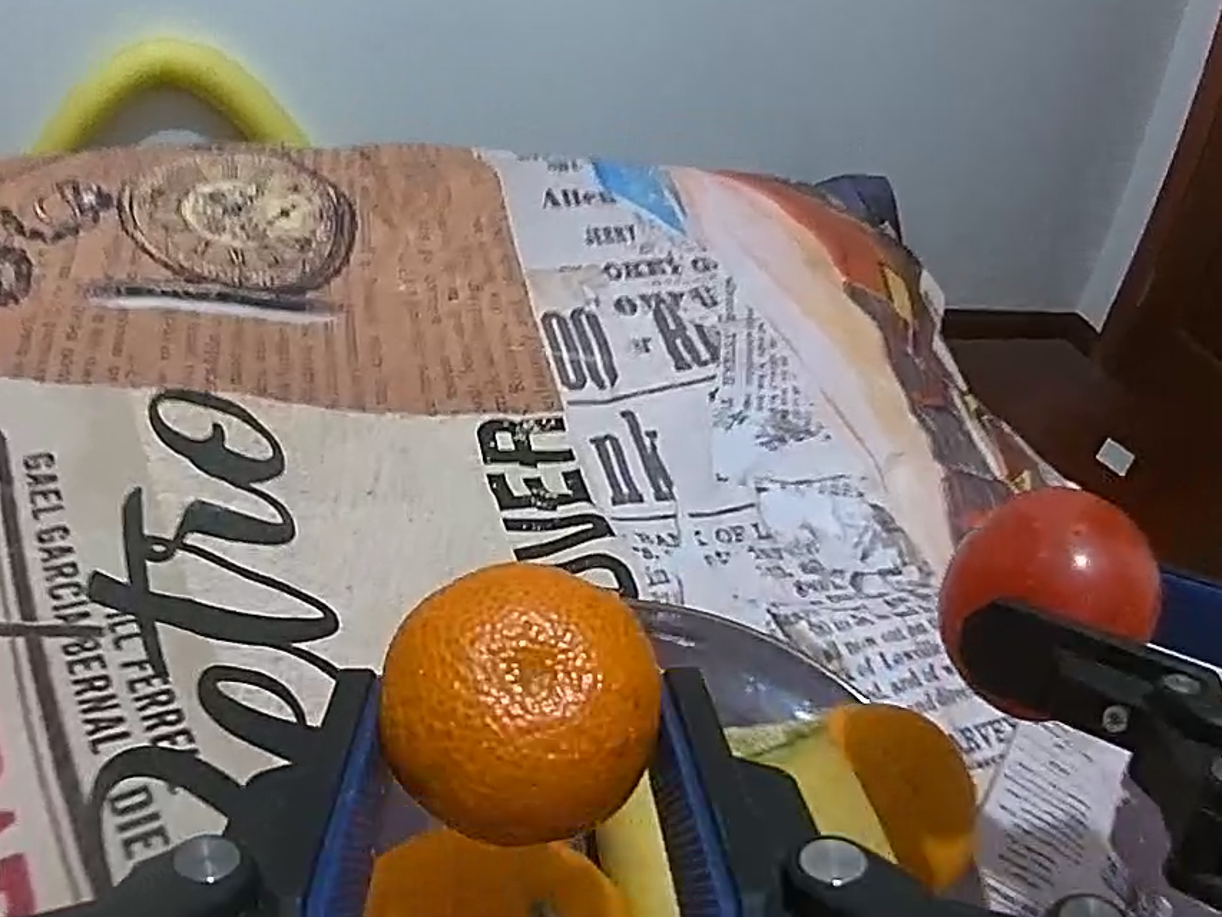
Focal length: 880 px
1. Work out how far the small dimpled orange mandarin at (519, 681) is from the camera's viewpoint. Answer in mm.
about 100 mm
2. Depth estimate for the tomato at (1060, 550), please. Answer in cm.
about 14.7 cm
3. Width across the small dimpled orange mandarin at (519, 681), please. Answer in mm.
about 34 mm
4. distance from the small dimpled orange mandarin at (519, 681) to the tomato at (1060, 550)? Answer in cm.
about 11.4 cm
